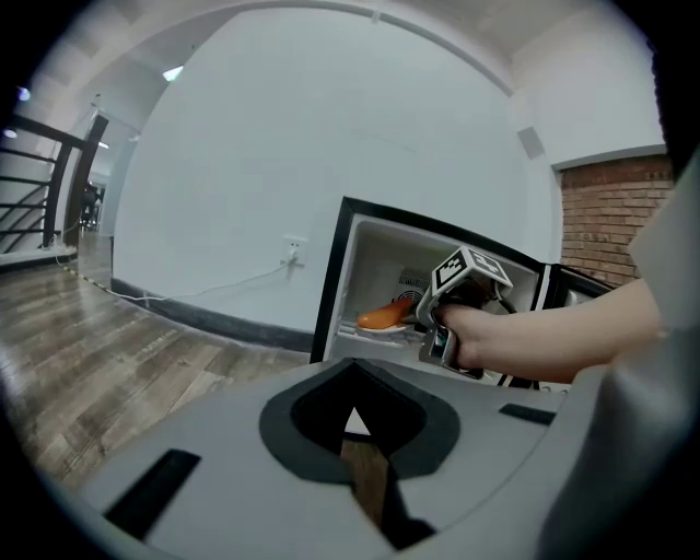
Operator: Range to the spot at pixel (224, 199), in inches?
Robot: 18.4
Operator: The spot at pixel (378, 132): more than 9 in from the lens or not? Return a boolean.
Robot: True
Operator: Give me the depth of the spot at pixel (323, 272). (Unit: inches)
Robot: 22.5
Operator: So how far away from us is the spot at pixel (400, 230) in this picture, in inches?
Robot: 9.1
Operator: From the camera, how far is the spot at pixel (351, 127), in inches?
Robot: 19.6
